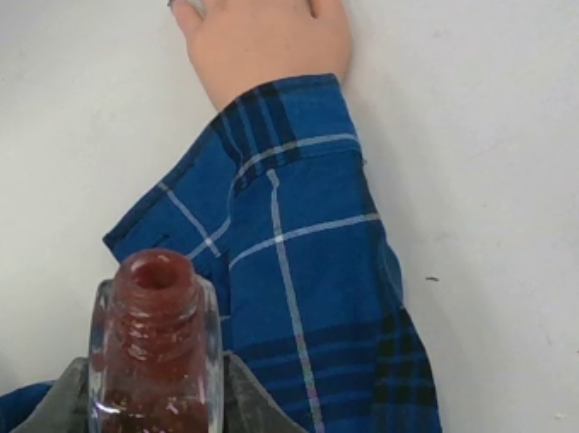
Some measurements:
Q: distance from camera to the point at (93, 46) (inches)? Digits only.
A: 19.0
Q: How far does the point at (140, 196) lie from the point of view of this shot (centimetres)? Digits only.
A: 41.1
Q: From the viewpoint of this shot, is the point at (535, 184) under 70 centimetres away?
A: Yes
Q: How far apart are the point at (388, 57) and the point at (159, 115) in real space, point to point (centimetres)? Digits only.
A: 13.3
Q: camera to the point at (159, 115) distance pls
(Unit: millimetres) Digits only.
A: 438
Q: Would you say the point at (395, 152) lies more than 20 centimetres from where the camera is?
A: Yes
